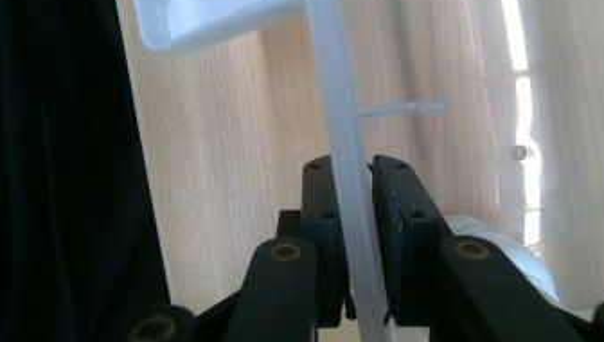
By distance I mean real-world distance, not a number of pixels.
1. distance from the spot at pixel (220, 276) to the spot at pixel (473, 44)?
Approximately 14.7 cm.
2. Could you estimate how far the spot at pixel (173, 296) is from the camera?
Estimated at 17.7 cm.
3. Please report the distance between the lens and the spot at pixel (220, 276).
The spot at pixel (220, 276) sits about 17.5 cm away.
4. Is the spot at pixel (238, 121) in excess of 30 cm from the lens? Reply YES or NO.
NO
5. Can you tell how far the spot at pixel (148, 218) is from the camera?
The camera is 22.8 cm from the spot at pixel (148, 218).
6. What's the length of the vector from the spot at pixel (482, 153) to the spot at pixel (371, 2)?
7.8 cm or so.
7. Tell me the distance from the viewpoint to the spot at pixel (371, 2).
Approximately 15.9 cm.
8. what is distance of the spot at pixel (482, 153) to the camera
I'd estimate 16.0 cm.
